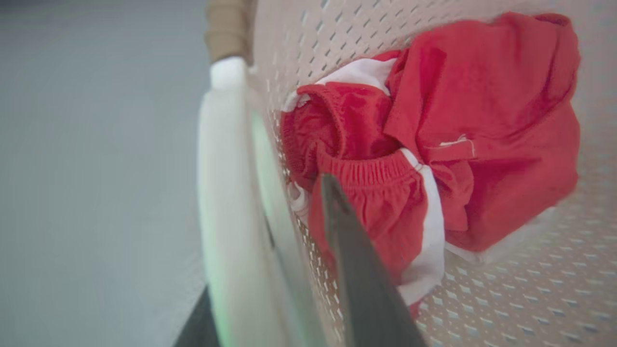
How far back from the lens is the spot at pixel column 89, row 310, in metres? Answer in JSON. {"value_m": 0.200}
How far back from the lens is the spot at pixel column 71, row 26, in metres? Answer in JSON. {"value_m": 0.204}
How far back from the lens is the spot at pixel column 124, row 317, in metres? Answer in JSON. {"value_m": 0.204}
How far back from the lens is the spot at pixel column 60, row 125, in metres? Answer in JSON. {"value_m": 0.201}
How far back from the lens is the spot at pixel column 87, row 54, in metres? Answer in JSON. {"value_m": 0.206}
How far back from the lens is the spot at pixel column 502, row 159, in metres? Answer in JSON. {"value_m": 0.181}
